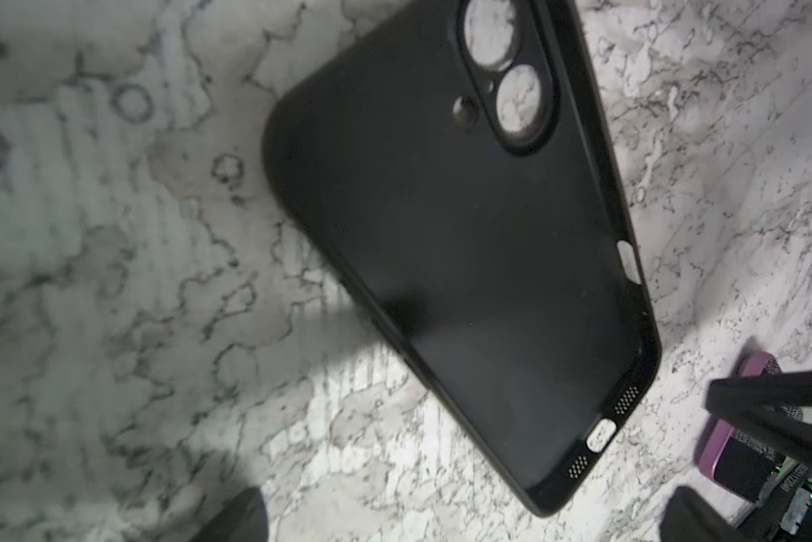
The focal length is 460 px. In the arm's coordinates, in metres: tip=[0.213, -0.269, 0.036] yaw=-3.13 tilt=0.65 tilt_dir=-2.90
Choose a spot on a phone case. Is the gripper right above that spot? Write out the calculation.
Phone case: pixel (468, 226)
Spot straight below the gripper: (385, 434)
Error right in the picture ~ 0.024 m
Error up in the picture ~ 0.048 m
Picture right, in the arm's axes = (cos(yaw), sin(yaw)) = (cos(-3.13), sin(-3.13)) = (-1.000, -0.012)
Picture up, in the arm's axes = (-sin(yaw), cos(yaw)) = (0.012, -1.000)
Move = error right * picture right + error up * picture up = 0.024 * (-1.000, -0.012) + 0.048 * (0.012, -1.000) = (-0.023, -0.048) m
Goal = tip + move = (0.213, -0.269) + (-0.023, -0.048) = (0.190, -0.317) m
Length of the move = sqrt((-0.023)**2 + (-0.048)**2) = 0.053 m
Lined up (within 0.02 m)? 0.053 >= 0.02, so no
